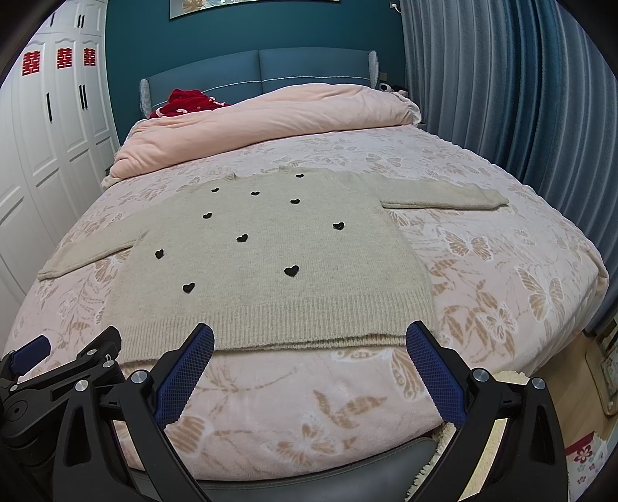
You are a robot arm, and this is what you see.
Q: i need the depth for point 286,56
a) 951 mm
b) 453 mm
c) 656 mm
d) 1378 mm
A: d)
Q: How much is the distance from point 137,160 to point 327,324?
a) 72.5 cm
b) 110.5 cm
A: b)
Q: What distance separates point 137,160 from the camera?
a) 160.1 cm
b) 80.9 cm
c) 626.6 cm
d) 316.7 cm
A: b)
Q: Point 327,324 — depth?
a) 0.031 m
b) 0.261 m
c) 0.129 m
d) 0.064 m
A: b)
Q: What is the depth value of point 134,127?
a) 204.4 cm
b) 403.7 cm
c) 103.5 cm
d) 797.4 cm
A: c)
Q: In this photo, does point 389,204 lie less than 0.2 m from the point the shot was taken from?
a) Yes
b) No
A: b)
